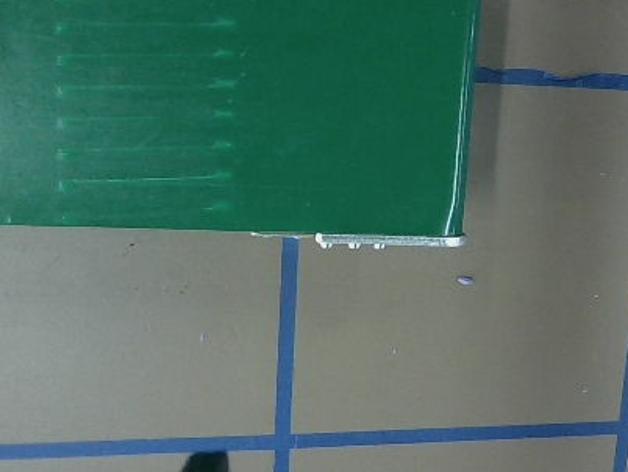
Q1. Given the point at x=367, y=219 and the point at x=272, y=446, return the one farther from the camera.
A1. I think the point at x=272, y=446.

Q2. Given the point at x=28, y=60 and the point at x=146, y=363, return the one farther from the camera.
A2. I think the point at x=146, y=363.

Q3. Given the point at x=192, y=119 and the point at x=22, y=230, return the one farther from the camera.
A3. I think the point at x=22, y=230.

Q4. What's the camera's distance to the point at x=174, y=393 (centimeters)?
A4. 46.4cm.

Q5. What's the length of the vector from the point at x=146, y=363 to the point at x=192, y=119 (centimeters)?
A5. That's roughly 17.4cm.

